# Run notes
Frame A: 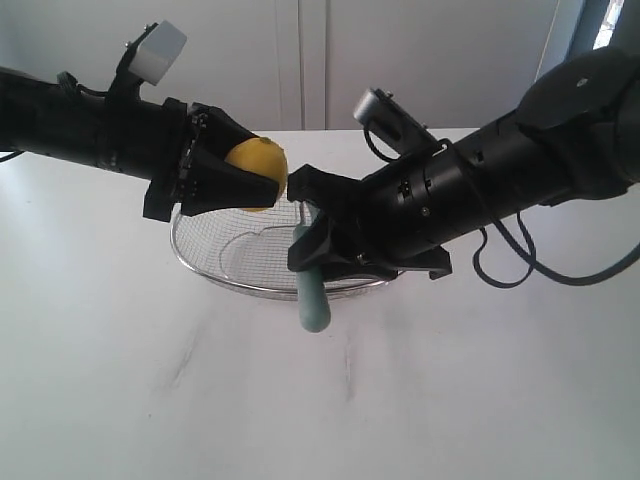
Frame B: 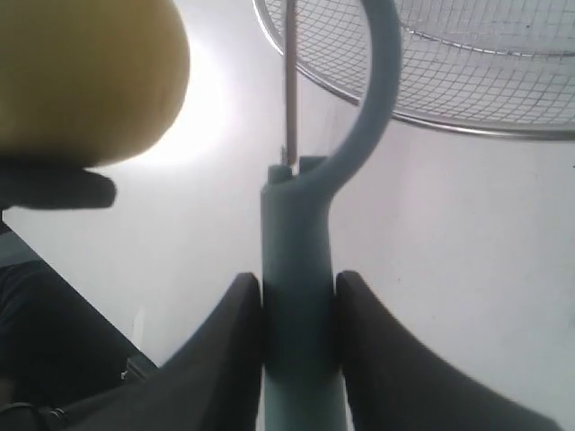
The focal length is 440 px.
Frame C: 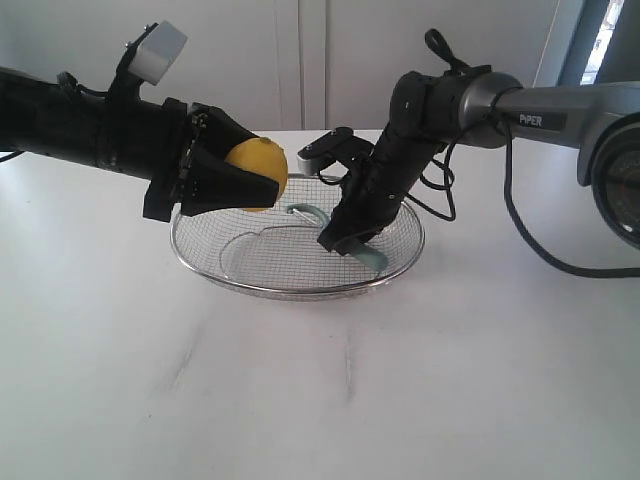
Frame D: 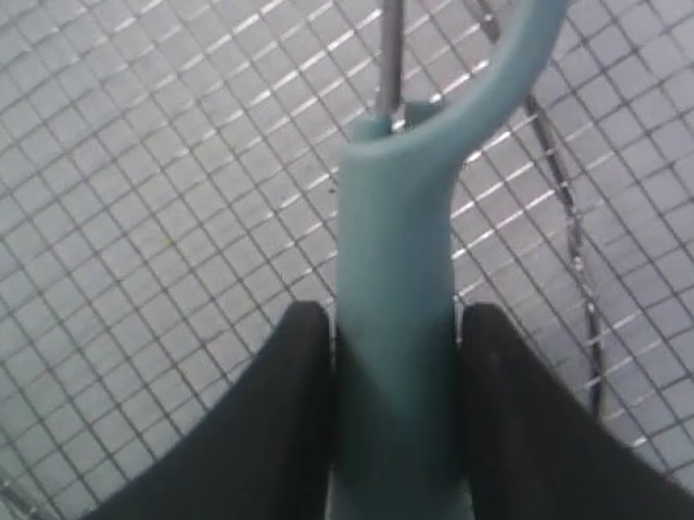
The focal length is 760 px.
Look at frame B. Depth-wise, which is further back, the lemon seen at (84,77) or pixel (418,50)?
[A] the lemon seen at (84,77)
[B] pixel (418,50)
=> [B]
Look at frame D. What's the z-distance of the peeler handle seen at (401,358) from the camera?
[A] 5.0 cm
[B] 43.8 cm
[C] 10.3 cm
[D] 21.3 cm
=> [C]
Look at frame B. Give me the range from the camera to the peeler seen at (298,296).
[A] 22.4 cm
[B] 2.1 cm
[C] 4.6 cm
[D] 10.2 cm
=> [D]
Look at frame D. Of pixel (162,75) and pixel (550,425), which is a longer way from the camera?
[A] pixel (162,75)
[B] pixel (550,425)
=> [A]
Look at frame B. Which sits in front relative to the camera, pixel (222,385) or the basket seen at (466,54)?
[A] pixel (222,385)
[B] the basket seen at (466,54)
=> [A]
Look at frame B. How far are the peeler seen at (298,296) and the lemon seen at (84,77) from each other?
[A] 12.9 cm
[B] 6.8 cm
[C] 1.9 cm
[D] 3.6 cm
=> [B]
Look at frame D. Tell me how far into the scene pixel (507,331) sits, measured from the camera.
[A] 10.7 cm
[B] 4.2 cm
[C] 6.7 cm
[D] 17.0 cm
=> [A]
